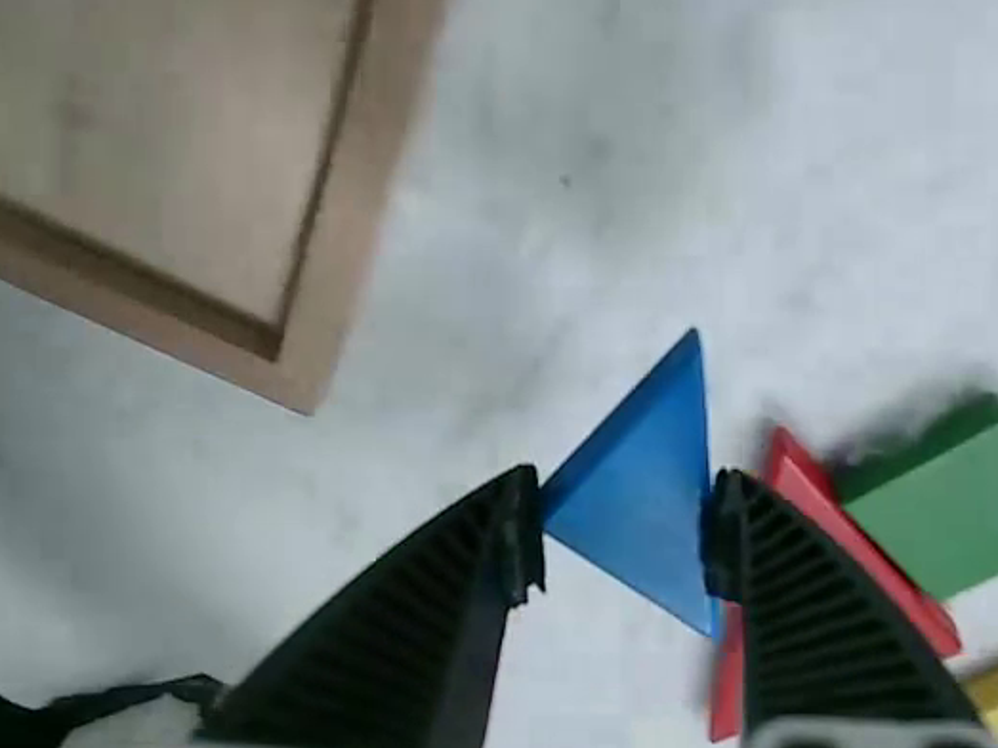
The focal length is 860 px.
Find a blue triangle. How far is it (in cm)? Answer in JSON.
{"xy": [624, 500], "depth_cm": 12.2}
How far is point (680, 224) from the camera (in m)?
0.149
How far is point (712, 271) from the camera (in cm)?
15.4
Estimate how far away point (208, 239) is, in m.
0.159
